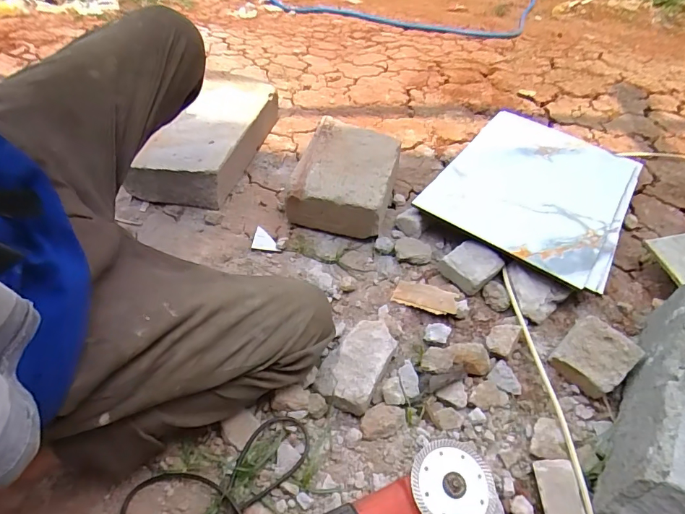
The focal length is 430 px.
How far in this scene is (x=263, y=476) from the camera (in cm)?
57.8

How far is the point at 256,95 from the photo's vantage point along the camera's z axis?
3.433 ft

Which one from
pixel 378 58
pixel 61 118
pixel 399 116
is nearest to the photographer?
pixel 61 118

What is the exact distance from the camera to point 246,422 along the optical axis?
61.7cm

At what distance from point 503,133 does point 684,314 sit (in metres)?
0.61

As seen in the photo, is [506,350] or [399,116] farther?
[399,116]

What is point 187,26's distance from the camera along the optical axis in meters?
0.64

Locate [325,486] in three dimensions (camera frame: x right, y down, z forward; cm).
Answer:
(-2.3, 31.2, 58.7)

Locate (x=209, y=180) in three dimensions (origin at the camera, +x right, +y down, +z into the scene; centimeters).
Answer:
(-27.6, -15.9, 89.5)

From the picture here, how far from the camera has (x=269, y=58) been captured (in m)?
1.43

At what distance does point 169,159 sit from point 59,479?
1.908 feet

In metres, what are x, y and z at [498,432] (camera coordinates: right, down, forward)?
(0.242, 0.274, 0.672)

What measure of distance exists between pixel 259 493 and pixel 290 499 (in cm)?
4.1

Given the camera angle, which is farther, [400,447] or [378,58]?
[378,58]

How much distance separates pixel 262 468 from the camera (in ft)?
1.91

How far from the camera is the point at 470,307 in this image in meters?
0.83

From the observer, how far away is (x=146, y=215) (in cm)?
91.6

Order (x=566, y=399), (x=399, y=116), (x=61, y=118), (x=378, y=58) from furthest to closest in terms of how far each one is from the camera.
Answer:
(x=378, y=58), (x=399, y=116), (x=566, y=399), (x=61, y=118)

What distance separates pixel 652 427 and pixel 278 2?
2.12m

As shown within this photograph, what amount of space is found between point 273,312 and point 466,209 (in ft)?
1.71

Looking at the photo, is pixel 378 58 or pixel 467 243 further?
pixel 378 58

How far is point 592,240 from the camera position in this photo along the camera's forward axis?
0.86 meters

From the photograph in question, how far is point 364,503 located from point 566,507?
276 millimetres
